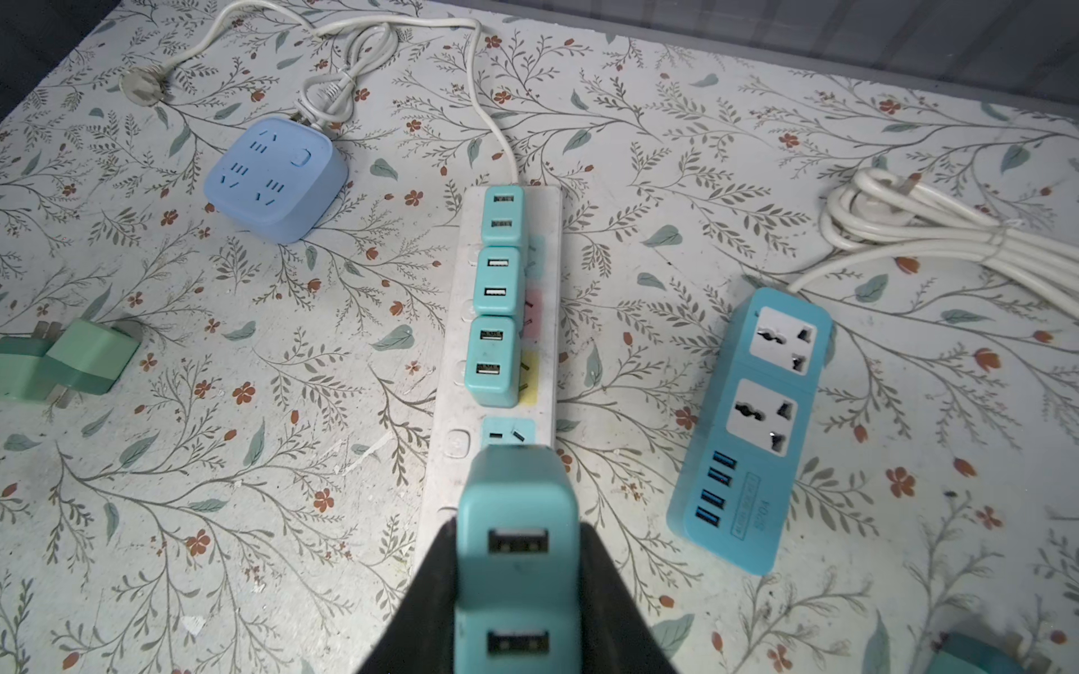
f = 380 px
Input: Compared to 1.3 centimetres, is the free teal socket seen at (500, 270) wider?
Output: yes
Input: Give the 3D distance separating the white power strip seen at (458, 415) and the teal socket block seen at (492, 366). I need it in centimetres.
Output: I get 5.5 centimetres.
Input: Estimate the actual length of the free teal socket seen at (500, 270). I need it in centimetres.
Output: 4.0 centimetres end to end.
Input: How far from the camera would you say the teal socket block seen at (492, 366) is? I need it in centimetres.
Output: The teal socket block seen at (492, 366) sits about 20.4 centimetres away.
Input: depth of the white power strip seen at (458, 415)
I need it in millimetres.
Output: It's about 241 millimetres away.
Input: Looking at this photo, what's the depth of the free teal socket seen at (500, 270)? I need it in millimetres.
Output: 221 millimetres, roughly.
